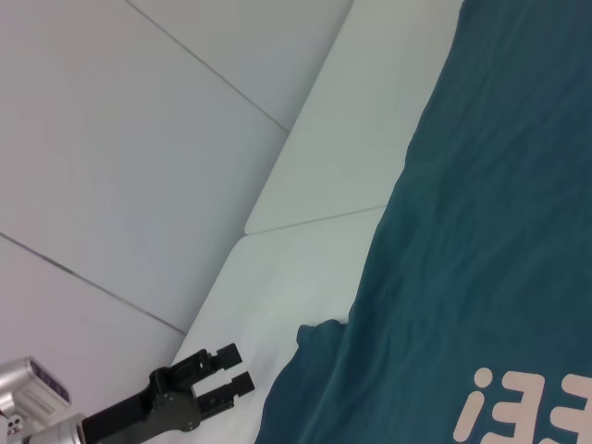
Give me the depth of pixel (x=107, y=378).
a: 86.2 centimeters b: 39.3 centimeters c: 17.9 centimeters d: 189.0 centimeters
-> a
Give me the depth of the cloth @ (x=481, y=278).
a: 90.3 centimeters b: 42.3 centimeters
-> b
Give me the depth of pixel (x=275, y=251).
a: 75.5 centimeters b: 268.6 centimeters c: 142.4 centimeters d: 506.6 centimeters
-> a
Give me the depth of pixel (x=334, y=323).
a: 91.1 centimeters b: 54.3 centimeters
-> b
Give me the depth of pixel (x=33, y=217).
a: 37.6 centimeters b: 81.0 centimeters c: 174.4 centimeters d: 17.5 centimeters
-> b
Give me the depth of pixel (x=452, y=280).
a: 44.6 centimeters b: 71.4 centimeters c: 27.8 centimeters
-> a
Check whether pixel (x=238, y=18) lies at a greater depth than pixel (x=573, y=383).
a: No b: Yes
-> b
